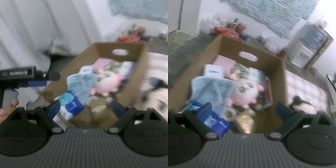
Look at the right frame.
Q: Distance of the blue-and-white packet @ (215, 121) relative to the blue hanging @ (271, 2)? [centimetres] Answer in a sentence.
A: The Euclidean distance from the blue hanging @ (271, 2) to the blue-and-white packet @ (215, 121) measures 163 centimetres.
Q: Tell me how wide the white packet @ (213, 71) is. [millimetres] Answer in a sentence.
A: Side to side, the width of the white packet @ (213, 71) is about 66 millimetres.
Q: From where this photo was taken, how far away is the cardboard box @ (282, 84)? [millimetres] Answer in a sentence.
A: The range from the camera to the cardboard box @ (282, 84) is 350 millimetres.
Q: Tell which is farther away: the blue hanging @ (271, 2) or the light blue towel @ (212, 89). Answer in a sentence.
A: Of the blue hanging @ (271, 2) and the light blue towel @ (212, 89), the one sitting further away is the blue hanging.
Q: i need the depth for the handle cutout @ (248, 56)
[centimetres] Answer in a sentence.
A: The camera sees the handle cutout @ (248, 56) at a depth of 46 centimetres.
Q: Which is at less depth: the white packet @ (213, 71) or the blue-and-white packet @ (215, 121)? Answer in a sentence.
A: In this photo, of the white packet @ (213, 71) and the blue-and-white packet @ (215, 121), the one closer to the camera is the blue-and-white packet.
